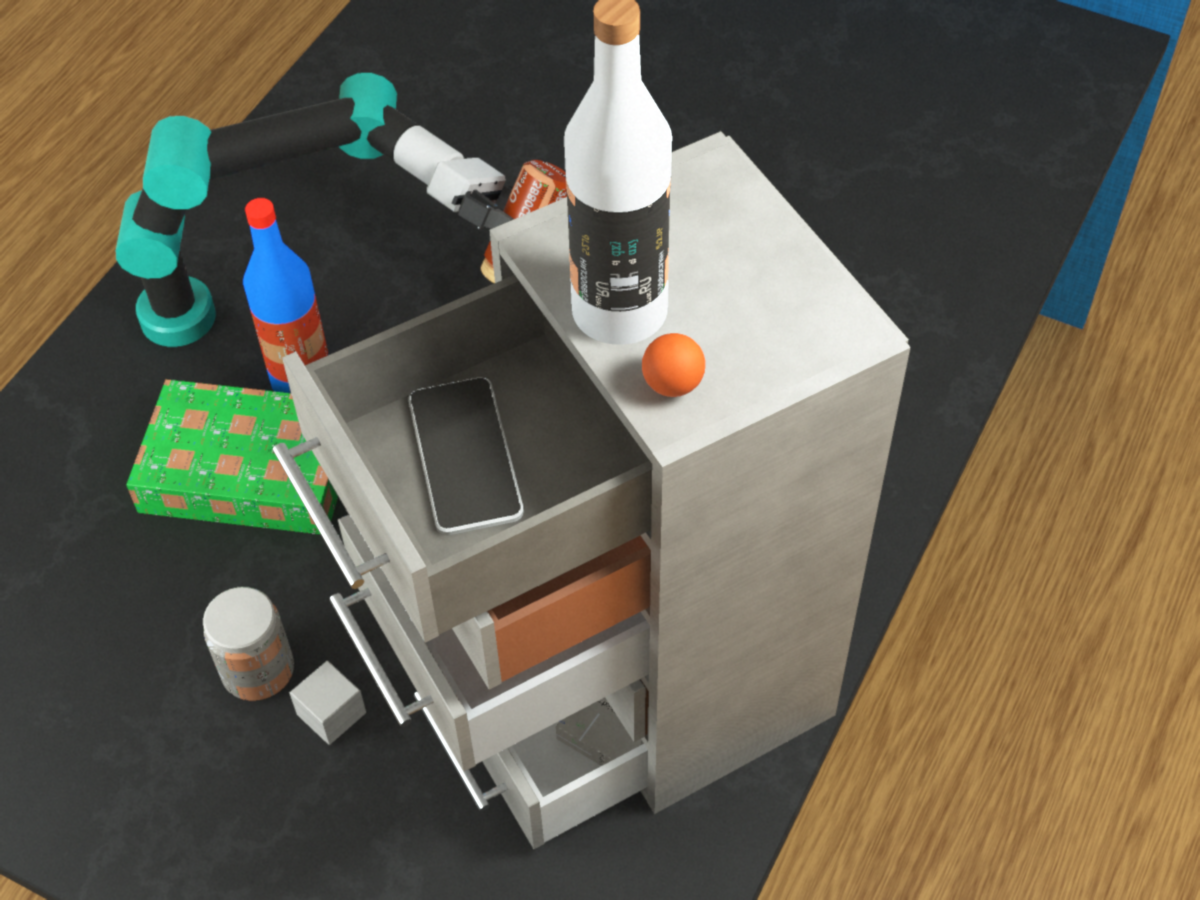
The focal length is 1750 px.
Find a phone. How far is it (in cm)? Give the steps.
Location: (465, 456)
Opposite edges: (423, 464), (507, 446)
Apparent span = √((507 - 423)² + (464 - 446)²) = 86 px
Real span ≈ 7.1 cm
Depth = focal length × real span / apparent span = 1750 × 7.1 / 86 = 144.5 cm
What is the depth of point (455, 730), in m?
1.491
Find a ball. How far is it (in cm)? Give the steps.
Location: (673, 364)
Opposite edges: (651, 342), (695, 387)
Apparent span = √((695 - 651)² + (387 - 342)²) = 63 px
Real span ≈ 4.7 cm
Depth = focal length × real span / apparent span = 1750 × 4.7 / 63 = 130.6 cm
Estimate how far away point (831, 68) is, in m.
2.457
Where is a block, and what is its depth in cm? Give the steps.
Location: (328, 702)
Opposite edges: (307, 678), (349, 726)
Apparent span = √((349 - 307)² + (726 - 678)²) = 64 px
Real span ≈ 6.8 cm
Depth = focal length × real span / apparent span = 1750 × 6.8 / 64 = 185.9 cm
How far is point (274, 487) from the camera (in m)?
1.983
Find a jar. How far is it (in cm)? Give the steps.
Location: (248, 643)
Opposite edges: (212, 655), (284, 631)
Apparent span = √((284 - 212)² + (655 - 631)²) = 76 px
Real span ≈ 7.6 cm
Depth = focal length × real span / apparent span = 1750 × 7.6 / 76 = 175.0 cm
